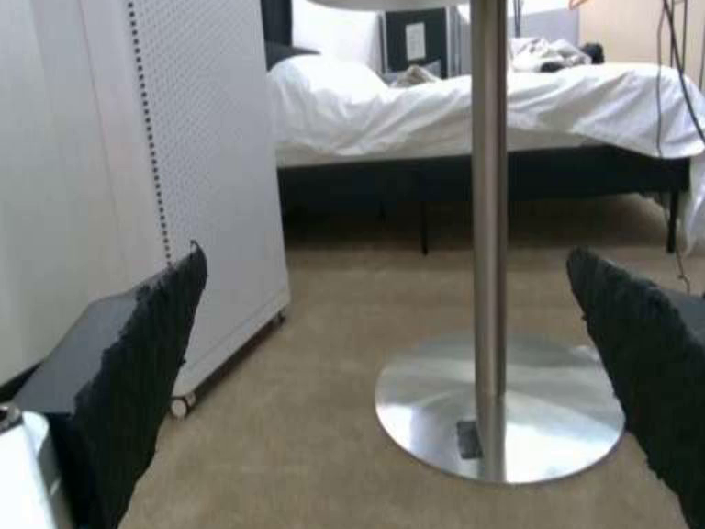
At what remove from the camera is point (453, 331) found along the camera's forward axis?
3.998 ft

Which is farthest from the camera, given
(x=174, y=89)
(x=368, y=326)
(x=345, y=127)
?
(x=345, y=127)

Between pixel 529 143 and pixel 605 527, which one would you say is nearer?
pixel 605 527

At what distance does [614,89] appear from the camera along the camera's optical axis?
149.1cm

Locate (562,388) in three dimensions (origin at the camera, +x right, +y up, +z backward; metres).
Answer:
(0.425, -0.189, -0.905)

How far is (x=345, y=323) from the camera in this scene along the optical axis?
1.341 meters

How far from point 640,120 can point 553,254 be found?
425 millimetres

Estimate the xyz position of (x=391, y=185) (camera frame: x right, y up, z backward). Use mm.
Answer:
(155, 241, -1818)

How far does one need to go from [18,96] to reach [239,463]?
939 mm

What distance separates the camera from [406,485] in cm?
75.9

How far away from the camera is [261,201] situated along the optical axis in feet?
3.994

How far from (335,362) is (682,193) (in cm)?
124.3

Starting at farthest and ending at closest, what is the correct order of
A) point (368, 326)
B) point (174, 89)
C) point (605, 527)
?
1. point (368, 326)
2. point (174, 89)
3. point (605, 527)

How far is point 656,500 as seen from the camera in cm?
66.7

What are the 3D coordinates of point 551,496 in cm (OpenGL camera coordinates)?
(31.2, -27.3, -69.9)

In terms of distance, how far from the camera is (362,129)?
5.828 ft

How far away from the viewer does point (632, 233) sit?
5.578ft

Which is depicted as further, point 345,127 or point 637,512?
point 345,127

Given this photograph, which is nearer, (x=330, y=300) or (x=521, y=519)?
(x=521, y=519)

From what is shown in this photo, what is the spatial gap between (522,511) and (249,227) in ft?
2.658

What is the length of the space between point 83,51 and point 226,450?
652 millimetres

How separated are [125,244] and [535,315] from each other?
1.035 metres

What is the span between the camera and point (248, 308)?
118.1cm
